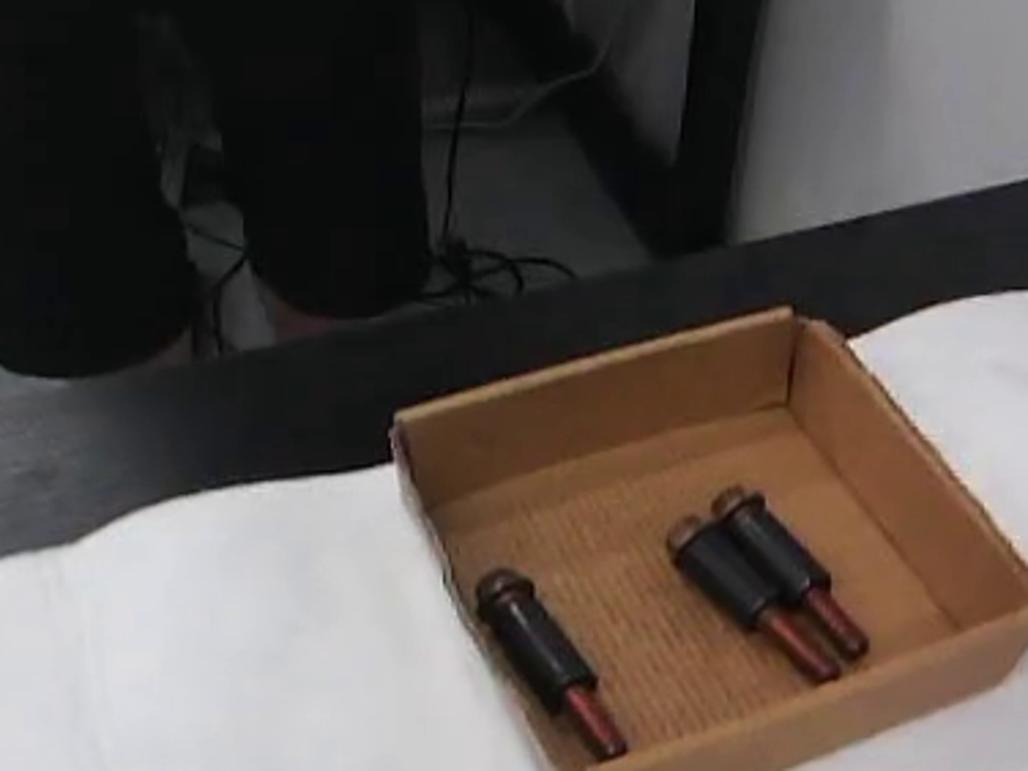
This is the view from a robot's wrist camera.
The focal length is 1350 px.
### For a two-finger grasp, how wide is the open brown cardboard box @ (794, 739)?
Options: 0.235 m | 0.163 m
0.163 m

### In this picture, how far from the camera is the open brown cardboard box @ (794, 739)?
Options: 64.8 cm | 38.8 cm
38.8 cm

